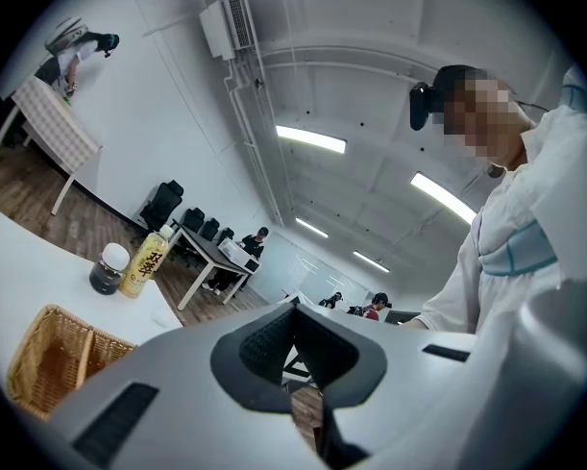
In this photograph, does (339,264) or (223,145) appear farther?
(339,264)

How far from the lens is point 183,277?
6.376ft

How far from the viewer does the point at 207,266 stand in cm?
137.9

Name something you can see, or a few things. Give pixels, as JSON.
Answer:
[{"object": "basket", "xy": [44, 361]}]

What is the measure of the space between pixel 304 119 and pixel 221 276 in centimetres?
343.9

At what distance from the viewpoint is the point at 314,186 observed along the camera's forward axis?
4134mm

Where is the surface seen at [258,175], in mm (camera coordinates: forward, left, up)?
(3455, 868, 1500)

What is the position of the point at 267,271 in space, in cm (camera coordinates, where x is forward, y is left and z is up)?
(511.6, 93.7, -132.0)

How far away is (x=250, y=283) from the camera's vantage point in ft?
16.25

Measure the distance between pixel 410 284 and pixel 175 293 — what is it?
591.5cm

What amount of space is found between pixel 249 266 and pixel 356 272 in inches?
159.18

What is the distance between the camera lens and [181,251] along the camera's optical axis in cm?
266.1

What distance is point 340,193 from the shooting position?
370.8cm

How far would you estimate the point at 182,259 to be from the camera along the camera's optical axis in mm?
2460

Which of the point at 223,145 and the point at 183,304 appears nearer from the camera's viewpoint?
the point at 183,304

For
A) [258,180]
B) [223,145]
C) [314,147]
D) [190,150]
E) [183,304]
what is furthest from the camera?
[258,180]

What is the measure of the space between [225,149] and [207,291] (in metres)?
2.80

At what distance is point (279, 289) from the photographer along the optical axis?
15.773 ft
